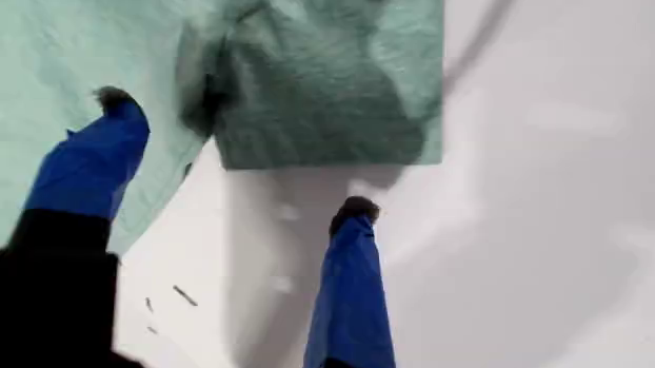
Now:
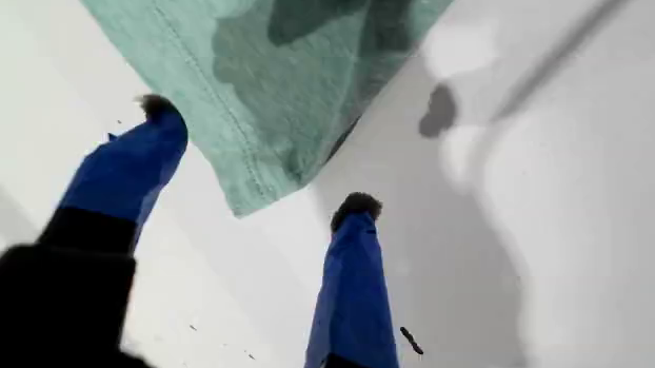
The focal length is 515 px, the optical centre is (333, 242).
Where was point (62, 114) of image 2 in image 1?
out of view
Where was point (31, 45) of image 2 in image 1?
out of view
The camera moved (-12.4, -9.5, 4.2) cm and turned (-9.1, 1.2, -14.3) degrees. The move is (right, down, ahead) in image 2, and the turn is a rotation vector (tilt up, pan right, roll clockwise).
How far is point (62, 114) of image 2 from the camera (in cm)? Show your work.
In image 1: out of view, so can't triangulate
Depth by eye ≈ 22.7 cm
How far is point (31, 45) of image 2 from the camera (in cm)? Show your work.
In image 1: out of view, so can't triangulate
Depth by eye ≈ 21.2 cm
